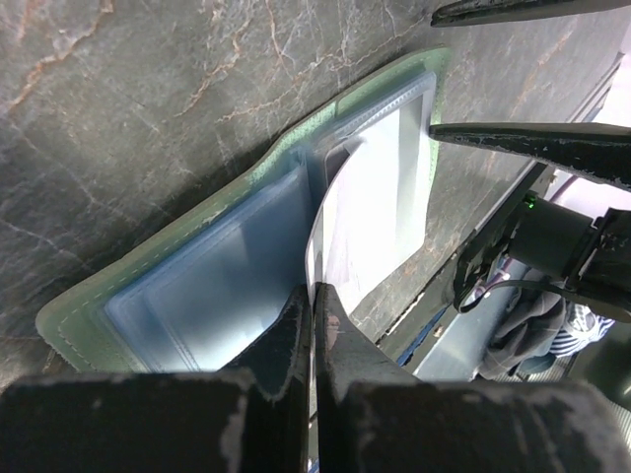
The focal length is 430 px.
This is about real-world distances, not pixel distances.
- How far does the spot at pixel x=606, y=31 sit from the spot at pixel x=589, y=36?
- roughly 7 cm
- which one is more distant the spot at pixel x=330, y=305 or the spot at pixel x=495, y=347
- the spot at pixel x=495, y=347
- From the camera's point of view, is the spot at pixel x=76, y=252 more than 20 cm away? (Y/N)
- N
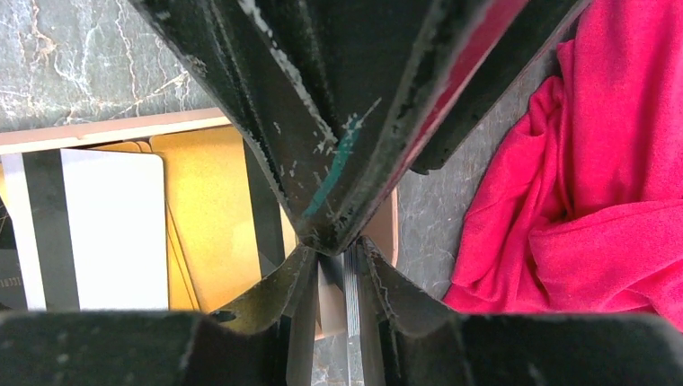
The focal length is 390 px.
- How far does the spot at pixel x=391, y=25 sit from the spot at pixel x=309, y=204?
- roughly 4 cm
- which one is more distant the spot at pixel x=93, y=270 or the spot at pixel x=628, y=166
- the spot at pixel x=628, y=166
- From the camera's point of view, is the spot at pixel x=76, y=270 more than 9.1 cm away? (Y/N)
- Y
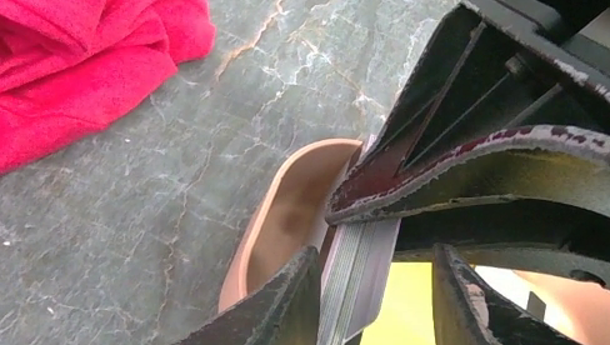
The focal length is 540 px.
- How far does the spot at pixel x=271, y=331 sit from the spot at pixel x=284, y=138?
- roughly 18 cm
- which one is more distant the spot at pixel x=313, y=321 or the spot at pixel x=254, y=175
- the spot at pixel x=254, y=175
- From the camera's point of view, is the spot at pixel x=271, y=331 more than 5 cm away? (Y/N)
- Y
